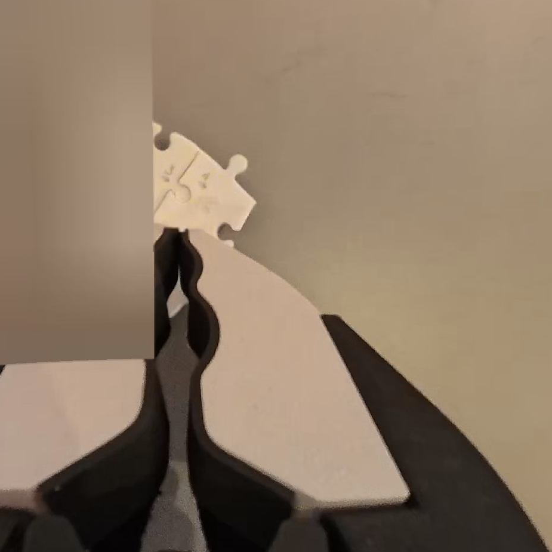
1. What's the range from the camera to pixel x=204, y=165? [meters] Roughly is fine.
approx. 0.16 m
2. Depth reading at pixel x=243, y=233? [meters] Roughly is fine.
approx. 0.16 m
3. Say the depth of pixel x=307, y=203. [meters] Roughly is fine.
approx. 0.17 m
4. Let me check the distance from pixel x=307, y=203 to pixel x=127, y=483. [meters] Roughly is fine.
approx. 0.12 m
5. Along the viewing direction, how far away is pixel x=127, y=483? [meters] Roughly is fine.
approx. 0.07 m
6. Where along the depth axis is pixel x=249, y=277, counting from the camera? [meters] Roughly is fine.
approx. 0.11 m
